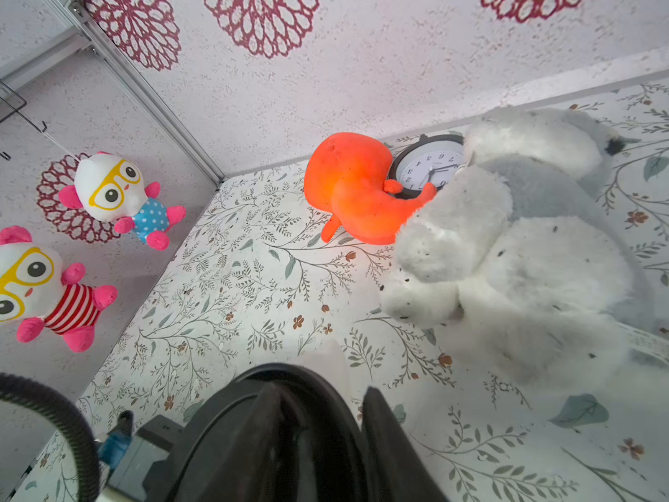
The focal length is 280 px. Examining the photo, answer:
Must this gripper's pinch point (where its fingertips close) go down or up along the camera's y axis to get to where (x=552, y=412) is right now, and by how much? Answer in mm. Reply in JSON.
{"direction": "down", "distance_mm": 59}

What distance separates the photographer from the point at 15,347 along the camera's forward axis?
0.458 m

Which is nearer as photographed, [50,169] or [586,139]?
[586,139]

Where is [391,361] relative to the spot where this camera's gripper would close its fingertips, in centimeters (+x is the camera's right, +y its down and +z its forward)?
(5.9, 5.2, 18.5)

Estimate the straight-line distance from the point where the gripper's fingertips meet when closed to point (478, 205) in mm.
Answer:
149

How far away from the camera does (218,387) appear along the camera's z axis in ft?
1.168

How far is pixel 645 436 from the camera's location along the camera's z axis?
0.188 m

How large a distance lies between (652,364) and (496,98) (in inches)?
15.63

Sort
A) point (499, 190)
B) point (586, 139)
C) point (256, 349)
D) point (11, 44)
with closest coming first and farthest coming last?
point (499, 190), point (586, 139), point (256, 349), point (11, 44)

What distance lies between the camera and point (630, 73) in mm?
366

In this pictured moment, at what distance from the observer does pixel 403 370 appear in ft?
0.891

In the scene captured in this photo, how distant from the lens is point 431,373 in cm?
25.9

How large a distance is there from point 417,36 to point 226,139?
0.469m

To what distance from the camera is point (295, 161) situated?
2.075 feet

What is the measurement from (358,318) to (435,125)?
1.156ft

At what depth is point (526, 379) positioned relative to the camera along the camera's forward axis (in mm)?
191

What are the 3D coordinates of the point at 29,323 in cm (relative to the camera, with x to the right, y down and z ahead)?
(-48.4, 10.7, 42.0)

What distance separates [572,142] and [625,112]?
0.584 feet

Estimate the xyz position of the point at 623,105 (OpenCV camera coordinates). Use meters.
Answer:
(0.324, -0.153, 0.329)

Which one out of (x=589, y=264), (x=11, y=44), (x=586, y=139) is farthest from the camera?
(x=11, y=44)

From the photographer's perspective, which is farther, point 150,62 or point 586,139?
point 150,62

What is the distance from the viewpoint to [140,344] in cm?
47.9

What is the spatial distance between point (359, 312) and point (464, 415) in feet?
0.442

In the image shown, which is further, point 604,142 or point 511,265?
point 604,142

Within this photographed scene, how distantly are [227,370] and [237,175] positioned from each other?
50.8 cm

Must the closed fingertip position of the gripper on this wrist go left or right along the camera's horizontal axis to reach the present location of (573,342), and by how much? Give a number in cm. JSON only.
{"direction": "right", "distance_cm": 13.1}

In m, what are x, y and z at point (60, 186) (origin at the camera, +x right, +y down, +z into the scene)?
(-0.518, -0.113, 0.501)
